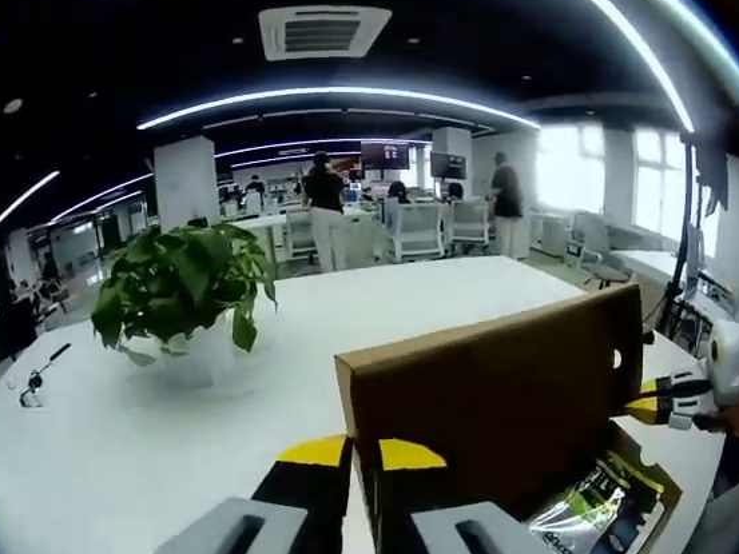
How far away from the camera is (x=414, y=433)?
104mm

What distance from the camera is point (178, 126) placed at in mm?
3606

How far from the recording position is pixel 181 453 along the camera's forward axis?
0.920 feet

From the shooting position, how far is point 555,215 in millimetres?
3780

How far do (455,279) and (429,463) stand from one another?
0.895 metres

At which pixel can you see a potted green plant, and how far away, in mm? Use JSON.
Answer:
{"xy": [183, 286], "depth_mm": 335}

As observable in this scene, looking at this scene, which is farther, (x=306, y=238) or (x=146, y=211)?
(x=146, y=211)

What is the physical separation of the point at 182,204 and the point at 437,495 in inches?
228.06

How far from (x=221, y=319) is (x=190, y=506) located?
0.314 meters

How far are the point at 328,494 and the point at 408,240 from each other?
262.2 cm

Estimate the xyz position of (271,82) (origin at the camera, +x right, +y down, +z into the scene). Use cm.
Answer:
(-126.2, -266.0, 294.2)

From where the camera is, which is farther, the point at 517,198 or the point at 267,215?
the point at 267,215

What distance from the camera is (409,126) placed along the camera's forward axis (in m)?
5.514

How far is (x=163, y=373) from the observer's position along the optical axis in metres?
0.462

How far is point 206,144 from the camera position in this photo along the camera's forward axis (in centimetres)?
444.2

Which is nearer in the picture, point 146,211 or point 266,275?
point 266,275

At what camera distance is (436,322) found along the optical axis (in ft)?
2.123

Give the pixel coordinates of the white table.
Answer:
(83, 453)

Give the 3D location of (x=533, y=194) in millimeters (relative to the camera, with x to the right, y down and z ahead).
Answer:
(3085, -1641, 4513)
